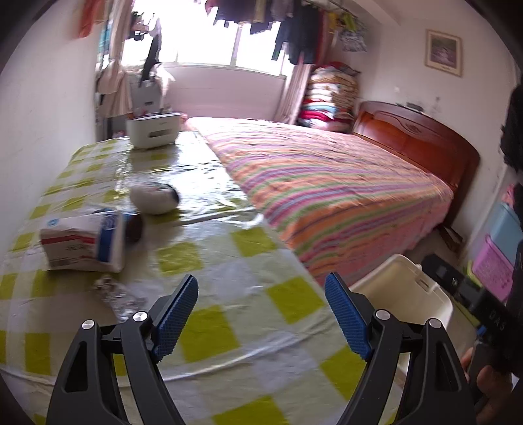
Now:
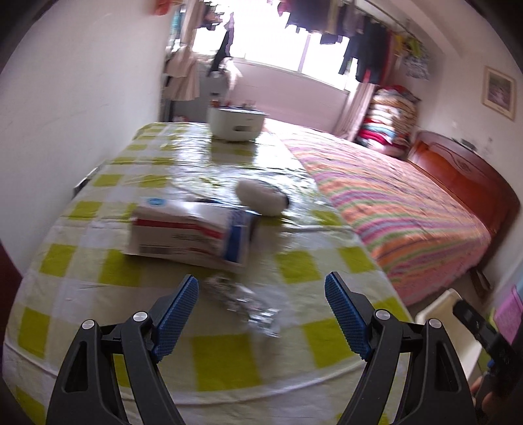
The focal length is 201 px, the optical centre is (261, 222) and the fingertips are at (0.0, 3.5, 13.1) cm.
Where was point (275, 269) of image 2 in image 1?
[154, 264]
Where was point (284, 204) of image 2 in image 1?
[172, 199]
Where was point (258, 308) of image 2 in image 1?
[132, 302]
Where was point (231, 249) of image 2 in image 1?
[102, 251]
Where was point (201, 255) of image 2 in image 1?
[88, 261]
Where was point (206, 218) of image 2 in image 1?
[82, 228]
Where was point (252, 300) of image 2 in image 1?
[127, 296]
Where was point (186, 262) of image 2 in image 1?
[84, 269]
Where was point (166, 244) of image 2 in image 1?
[64, 256]
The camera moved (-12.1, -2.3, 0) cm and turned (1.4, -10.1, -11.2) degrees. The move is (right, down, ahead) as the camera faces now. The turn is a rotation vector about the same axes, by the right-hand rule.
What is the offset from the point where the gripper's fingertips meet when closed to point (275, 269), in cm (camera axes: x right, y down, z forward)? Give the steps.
Match in image 1: (154, 264)
Lens distortion: too large to triangulate
Depth by eye: about 25.2 cm
Right of the camera = (x - centre x) * depth / focal length = (275 - 261) * 25.2 / 201 = 1.8 cm
Down from the camera = (y - centre y) * depth / focal length = (269 - 222) * 25.2 / 201 = 5.9 cm
Offset = (right, down, depth) - fingertips = (1.8, 5.9, 25.2) - (0.0, 3.5, 13.1) = (1.8, 2.4, 12.1) cm
Between the fingers? no
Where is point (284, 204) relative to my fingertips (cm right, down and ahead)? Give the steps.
Match in image 1: (172, 199)
Lens distortion: too large to triangulate
Depth by eye: about 32.9 cm
Right of the camera = (x - centre x) * depth / focal length = (284 - 261) * 32.9 / 201 = 3.8 cm
Down from the camera = (y - centre y) * depth / focal length = (204 - 222) * 32.9 / 201 = -2.9 cm
Offset = (right, down, depth) - fingertips = (3.8, -2.9, 32.9) - (0.0, 3.5, 13.1) = (3.8, -6.4, 19.8) cm
Between the fingers? no
